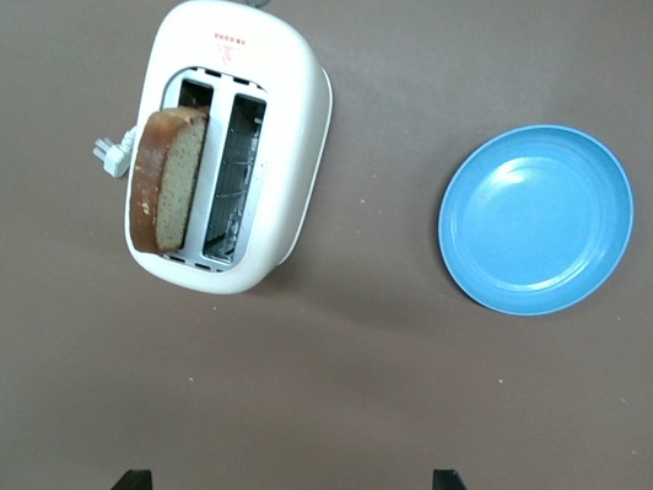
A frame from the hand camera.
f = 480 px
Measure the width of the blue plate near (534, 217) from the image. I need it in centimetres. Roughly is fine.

around 20cm

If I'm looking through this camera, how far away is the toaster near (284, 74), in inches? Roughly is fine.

around 14in

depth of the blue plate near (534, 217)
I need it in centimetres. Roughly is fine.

around 51cm

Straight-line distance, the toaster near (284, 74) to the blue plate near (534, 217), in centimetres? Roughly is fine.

around 31cm

